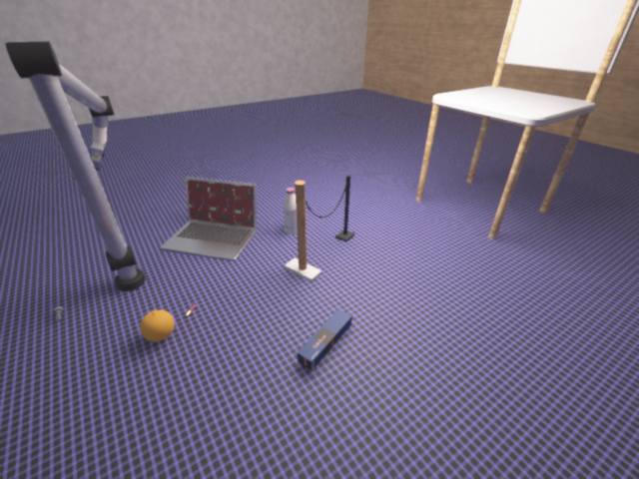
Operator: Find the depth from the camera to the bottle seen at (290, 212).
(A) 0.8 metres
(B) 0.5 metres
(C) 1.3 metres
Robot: (C)
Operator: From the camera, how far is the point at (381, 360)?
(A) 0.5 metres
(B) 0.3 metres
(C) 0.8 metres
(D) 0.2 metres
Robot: (C)
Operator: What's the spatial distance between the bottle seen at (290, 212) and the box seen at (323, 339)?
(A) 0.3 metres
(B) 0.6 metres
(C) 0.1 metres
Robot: (B)
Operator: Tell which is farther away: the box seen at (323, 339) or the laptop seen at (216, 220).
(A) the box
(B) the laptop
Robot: (B)
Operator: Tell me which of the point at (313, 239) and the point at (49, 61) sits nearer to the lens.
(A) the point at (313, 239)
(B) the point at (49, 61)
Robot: (B)
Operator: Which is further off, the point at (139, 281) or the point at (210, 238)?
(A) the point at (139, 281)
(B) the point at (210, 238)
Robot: (B)
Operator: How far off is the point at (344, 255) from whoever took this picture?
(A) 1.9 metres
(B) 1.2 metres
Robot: (B)
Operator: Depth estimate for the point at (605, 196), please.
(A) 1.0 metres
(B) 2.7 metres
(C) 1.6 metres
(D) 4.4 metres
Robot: (C)
